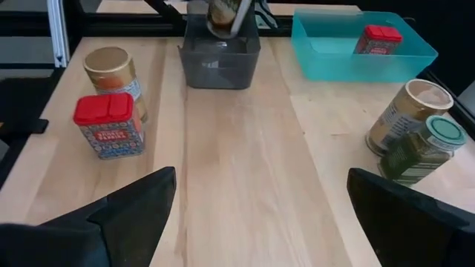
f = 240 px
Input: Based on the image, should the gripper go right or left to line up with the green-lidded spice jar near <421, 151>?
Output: right
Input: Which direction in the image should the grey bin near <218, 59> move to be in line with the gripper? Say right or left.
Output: right
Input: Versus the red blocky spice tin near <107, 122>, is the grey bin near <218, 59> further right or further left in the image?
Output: right
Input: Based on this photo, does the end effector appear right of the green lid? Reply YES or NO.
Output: NO.
